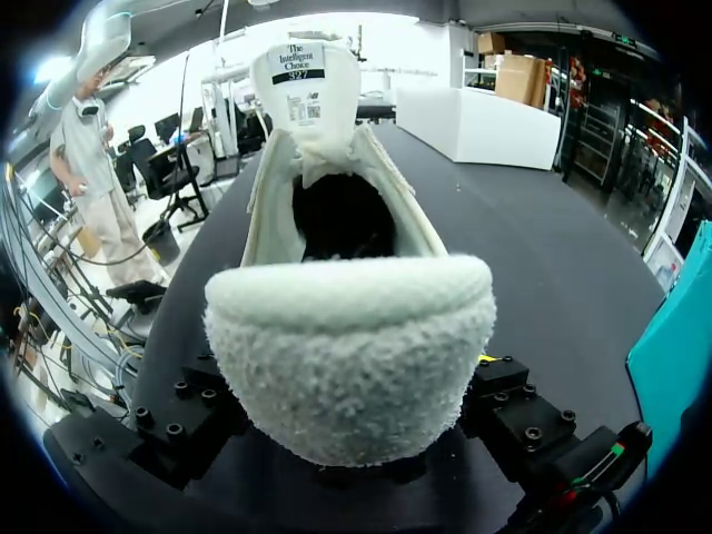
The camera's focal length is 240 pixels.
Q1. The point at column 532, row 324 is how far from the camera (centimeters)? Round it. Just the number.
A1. 14

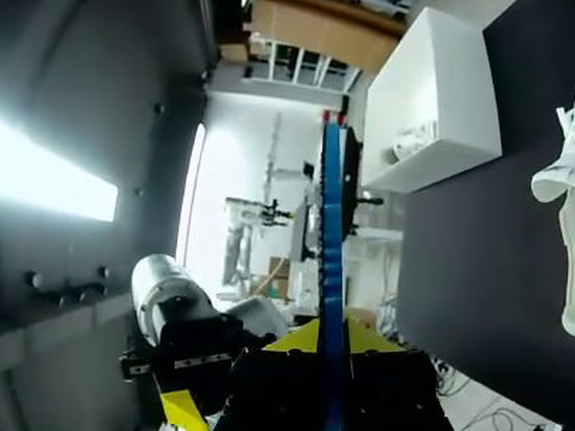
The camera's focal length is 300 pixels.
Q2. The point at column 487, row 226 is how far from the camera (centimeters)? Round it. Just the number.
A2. 44

